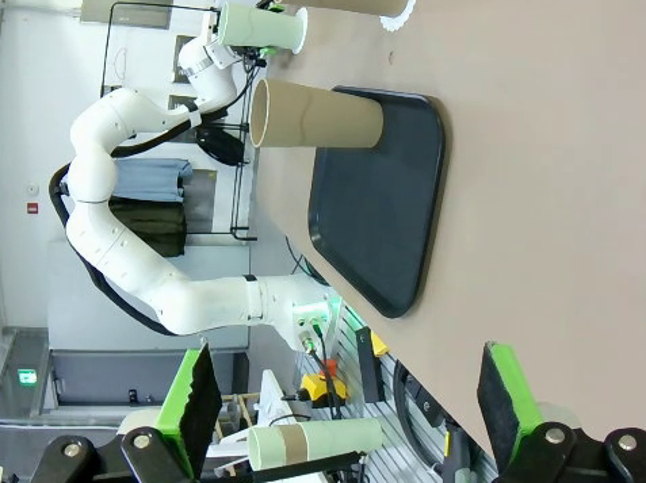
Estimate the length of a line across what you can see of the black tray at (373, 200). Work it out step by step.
Real size ~ 26.4 cm
Opposite edges: (360, 292), (388, 93)
Size in the image = sqrt((388 - 360)**2 + (292 - 93)**2) = 201 px
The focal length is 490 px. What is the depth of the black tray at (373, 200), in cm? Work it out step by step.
Depth = focal length * real size / size in the image = 490 * 26.4 / 201 = 64.4 cm
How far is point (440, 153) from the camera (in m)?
0.497
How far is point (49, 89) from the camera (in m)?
3.595
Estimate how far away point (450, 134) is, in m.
0.496
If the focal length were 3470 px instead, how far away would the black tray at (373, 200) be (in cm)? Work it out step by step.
Depth = focal length * real size / size in the image = 3470 * 26.4 / 201 = 455.8 cm
